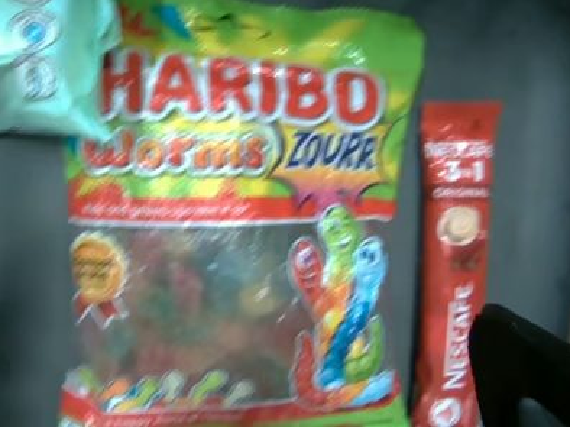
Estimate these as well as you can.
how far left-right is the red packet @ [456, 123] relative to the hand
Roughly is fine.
Right 10 centimetres
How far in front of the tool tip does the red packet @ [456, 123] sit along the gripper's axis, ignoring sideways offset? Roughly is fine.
~12 centimetres
